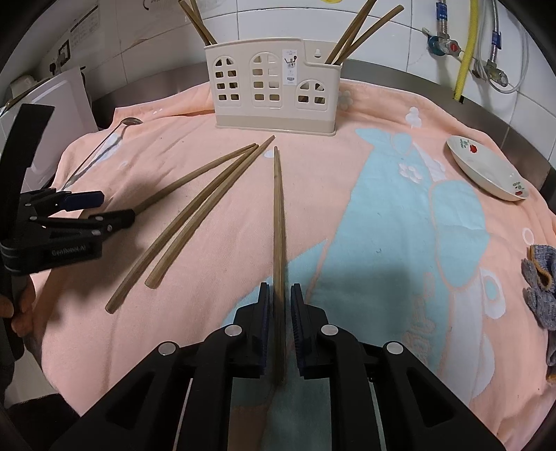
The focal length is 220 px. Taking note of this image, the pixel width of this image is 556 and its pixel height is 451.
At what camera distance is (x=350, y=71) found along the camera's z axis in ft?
0.990

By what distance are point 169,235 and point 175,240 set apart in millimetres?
10

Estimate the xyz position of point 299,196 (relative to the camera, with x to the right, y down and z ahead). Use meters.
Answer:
(0.020, -0.026, 0.191)

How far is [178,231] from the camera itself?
0.538 feet

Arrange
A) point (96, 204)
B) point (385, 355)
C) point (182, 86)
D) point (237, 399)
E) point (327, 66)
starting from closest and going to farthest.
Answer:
point (385, 355) → point (237, 399) → point (96, 204) → point (327, 66) → point (182, 86)

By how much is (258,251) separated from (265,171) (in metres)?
0.103

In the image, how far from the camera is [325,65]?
0.694 feet

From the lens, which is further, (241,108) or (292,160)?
(241,108)

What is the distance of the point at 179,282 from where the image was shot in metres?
0.132

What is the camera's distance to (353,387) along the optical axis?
0.152 feet

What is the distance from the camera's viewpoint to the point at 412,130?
32.5cm

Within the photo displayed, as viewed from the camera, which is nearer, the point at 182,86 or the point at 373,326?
the point at 373,326

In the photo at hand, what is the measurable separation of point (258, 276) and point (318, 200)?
0.089 metres

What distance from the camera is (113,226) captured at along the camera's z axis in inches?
5.68

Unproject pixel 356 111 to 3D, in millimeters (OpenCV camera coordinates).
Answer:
(149, -219, 347)

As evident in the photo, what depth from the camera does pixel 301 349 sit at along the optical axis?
0.071 meters

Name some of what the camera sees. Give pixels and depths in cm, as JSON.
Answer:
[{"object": "towel", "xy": [348, 278], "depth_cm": 13.4}]

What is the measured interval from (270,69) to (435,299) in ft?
1.005
